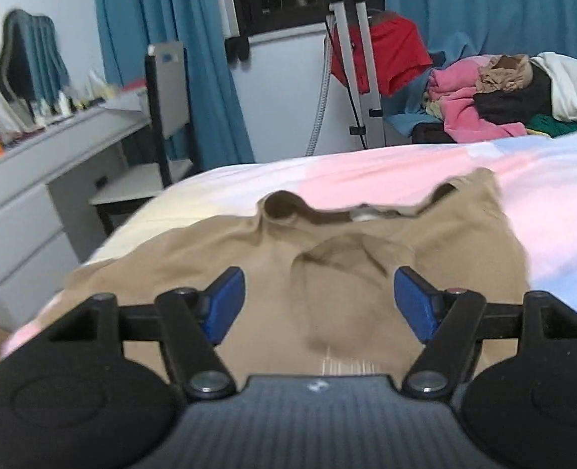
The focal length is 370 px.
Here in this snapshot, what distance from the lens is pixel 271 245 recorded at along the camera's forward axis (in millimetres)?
405

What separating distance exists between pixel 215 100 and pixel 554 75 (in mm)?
1424

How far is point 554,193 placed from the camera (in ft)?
1.167

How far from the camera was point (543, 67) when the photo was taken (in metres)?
0.912

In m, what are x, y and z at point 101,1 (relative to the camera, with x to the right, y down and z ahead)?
(-1.039, -1.188, 1.509)

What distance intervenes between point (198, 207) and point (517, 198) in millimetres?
425

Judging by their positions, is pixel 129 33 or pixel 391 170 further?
pixel 129 33

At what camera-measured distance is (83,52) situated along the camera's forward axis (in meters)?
1.520

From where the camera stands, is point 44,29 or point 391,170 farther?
point 44,29

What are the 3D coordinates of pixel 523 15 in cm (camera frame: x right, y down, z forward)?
(96.8, -88.7, 111.0)

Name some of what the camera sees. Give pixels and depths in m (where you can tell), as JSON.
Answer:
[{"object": "tripod", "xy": [354, 65]}, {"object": "folded-in sleeve", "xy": [343, 275], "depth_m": 0.343}]

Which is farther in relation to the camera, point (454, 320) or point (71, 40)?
point (71, 40)

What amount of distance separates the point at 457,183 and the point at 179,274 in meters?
0.303

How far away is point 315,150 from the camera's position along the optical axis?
171.1 centimetres

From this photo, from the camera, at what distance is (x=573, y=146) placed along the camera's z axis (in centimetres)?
43.1

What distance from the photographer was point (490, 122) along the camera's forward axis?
1.017 meters

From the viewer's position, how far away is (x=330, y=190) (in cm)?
48.3

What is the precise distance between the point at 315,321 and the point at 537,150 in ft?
1.334
